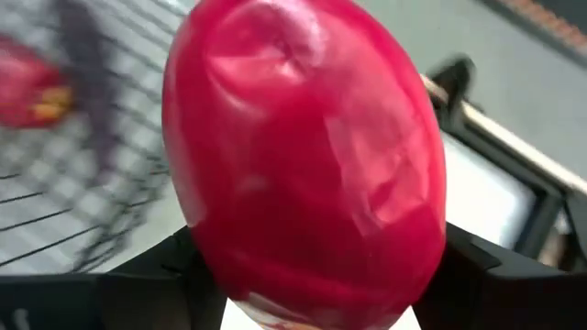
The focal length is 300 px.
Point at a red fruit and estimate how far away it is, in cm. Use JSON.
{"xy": [303, 133], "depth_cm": 5.4}
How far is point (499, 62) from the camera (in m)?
1.263
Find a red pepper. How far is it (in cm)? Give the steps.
Pixel: (35, 92)
Edge pixels: (35, 53), (35, 126)
Apparent size = 126 - 53 = 73 px
Physical size ≈ 6.2 cm
Distance from the camera = focal length × physical size / apparent size = 300 × 6.2 / 73 = 25.5 cm
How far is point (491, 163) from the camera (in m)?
0.314
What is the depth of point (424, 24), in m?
1.259
